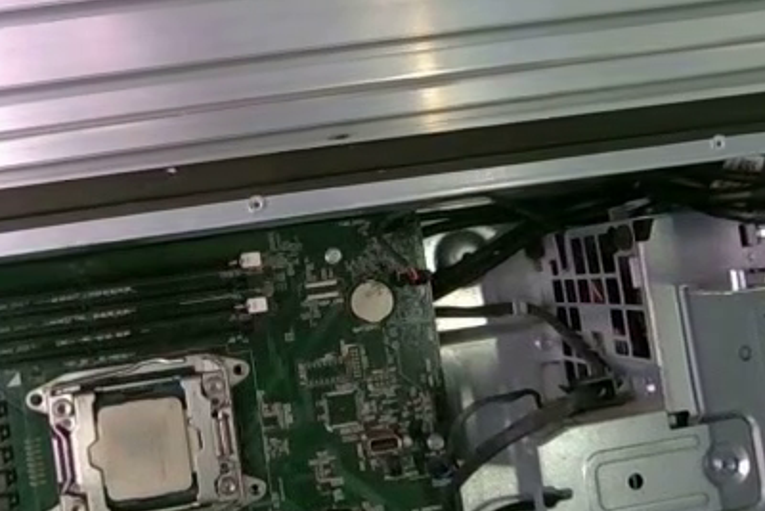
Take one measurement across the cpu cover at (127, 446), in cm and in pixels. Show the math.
Real span ≈ 8.2 cm
Edge pixels: (54, 457), (234, 431)
Span in the image = sqrt((234 - 54)^2 + (457 - 431)^2) = 182 px
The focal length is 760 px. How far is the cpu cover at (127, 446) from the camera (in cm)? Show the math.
Distance = focal length * real span / span in the image = 760 * 8.2 / 182 = 34.2 cm
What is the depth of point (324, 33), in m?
0.39
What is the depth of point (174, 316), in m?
0.35
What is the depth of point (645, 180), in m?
0.31
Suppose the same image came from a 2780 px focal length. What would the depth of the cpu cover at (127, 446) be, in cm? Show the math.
Distance = focal length * real span / span in the image = 2780 * 8.2 / 182 = 125.3 cm
